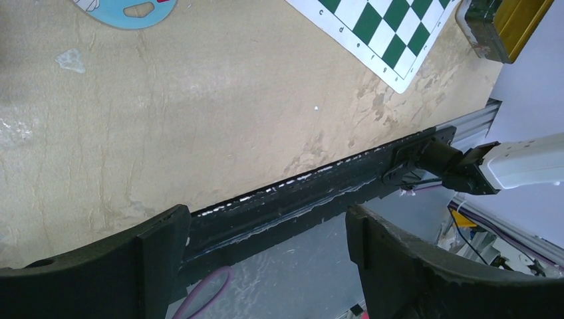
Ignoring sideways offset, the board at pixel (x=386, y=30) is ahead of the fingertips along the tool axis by 0.296 m.
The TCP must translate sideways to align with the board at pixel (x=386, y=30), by 0.139 m right.
